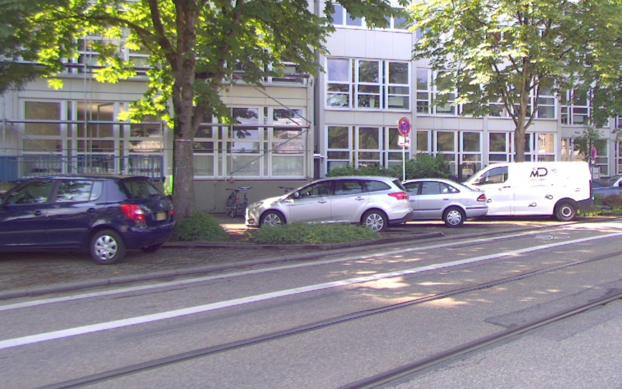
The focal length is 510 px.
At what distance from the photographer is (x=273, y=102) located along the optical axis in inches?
846

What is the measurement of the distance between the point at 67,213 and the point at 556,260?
8.42 m

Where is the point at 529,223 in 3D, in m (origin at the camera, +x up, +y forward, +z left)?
(-0.81, 14.23, -6.34)

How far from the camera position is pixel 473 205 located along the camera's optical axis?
1487 cm

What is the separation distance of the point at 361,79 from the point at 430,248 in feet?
68.2

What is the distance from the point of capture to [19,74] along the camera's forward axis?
14109mm

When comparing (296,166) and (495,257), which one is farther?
(296,166)

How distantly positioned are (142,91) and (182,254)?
43.2 feet

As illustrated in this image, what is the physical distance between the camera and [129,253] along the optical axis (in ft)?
30.5

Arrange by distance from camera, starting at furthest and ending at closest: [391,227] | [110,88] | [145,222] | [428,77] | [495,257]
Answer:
[428,77], [110,88], [391,227], [145,222], [495,257]

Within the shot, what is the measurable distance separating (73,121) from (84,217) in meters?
16.4

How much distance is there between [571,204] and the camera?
16.3m

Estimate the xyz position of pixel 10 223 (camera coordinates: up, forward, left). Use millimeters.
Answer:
(-485, 9823, 5330)

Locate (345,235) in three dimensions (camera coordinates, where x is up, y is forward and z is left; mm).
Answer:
(-817, 10688, -740)

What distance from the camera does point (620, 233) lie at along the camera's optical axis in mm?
11378

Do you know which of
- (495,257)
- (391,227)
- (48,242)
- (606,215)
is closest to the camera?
(495,257)

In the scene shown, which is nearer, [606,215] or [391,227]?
[391,227]

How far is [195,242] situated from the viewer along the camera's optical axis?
1060 cm

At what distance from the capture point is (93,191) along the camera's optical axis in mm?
9520

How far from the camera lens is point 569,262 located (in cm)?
806

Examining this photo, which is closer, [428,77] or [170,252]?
[170,252]

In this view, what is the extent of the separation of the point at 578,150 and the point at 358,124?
703 inches

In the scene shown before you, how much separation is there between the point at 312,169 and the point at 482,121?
15411 millimetres
